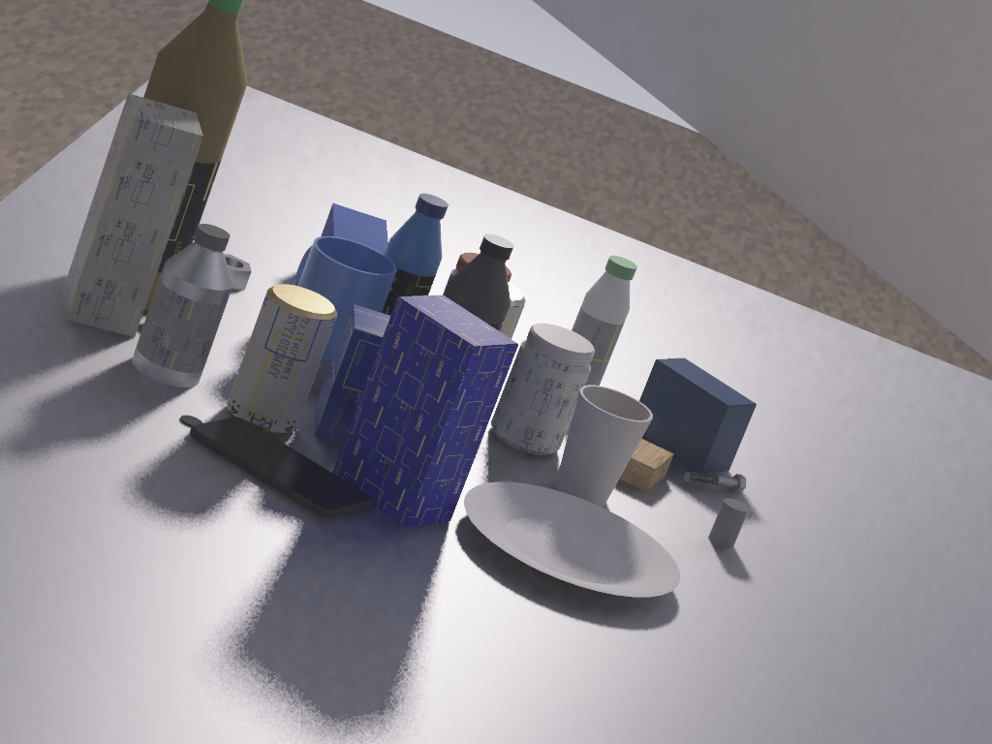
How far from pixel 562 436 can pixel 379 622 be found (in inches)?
20.72

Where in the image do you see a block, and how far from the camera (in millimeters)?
(646, 465), 3115 millimeters

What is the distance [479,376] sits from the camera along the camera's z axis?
2799 mm

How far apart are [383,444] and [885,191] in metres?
4.28

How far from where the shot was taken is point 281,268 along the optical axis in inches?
131.60

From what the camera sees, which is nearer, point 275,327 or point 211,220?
point 275,327

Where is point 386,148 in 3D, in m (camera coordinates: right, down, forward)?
(-0.131, -0.265, 3.875)

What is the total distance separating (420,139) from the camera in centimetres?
668.0

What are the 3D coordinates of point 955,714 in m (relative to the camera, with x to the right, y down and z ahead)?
(0.406, 0.303, 2.882)

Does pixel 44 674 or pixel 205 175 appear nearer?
pixel 44 674

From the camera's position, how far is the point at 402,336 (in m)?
2.82

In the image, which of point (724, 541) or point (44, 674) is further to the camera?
point (724, 541)

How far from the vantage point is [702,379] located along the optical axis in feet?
10.64

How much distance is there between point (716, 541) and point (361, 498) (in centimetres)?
39.5

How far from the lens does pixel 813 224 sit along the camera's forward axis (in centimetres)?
716.5

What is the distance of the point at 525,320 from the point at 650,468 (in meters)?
0.40

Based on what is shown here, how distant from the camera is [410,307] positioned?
281.4cm

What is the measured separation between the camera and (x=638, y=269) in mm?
3785
